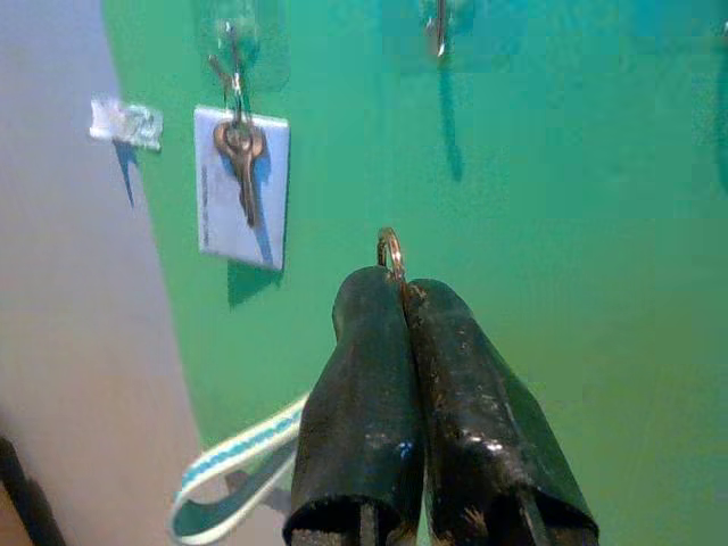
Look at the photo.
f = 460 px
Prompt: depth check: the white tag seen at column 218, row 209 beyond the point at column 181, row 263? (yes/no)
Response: No

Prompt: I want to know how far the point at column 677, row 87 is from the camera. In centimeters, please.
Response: 14.9

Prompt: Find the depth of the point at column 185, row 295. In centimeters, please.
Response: 30.7

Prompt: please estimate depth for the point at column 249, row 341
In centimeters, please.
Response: 29.3

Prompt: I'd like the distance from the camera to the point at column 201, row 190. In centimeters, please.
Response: 24.9

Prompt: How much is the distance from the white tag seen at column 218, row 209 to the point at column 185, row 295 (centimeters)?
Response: 8.5

